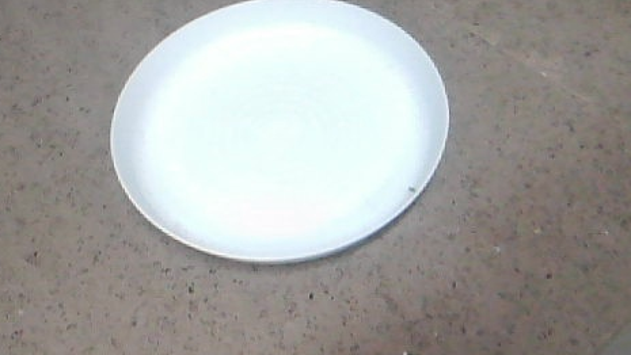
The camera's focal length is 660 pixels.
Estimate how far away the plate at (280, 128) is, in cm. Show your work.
Physical size: about 18.1 cm
Opposite edges: (111, 129), (447, 129)
Size in pixels = 447 - 111 = 336 px
Distance from the camera = focal length * physical size / size in pixels = 660 * 18.1 / 336 = 35.6 cm
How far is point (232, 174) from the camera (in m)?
0.36
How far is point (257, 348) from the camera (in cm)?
32.0
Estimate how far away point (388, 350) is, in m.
0.31
